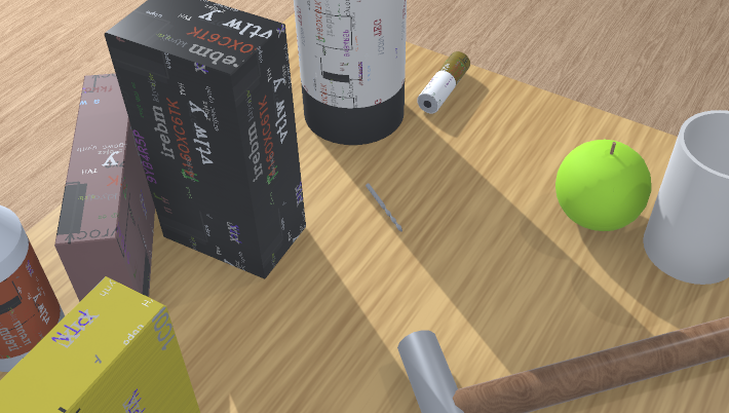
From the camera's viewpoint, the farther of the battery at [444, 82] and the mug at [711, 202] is the battery.
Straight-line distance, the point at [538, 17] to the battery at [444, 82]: 1.692m.
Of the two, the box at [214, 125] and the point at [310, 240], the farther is the point at [310, 240].
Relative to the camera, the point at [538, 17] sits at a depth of 2.305m.
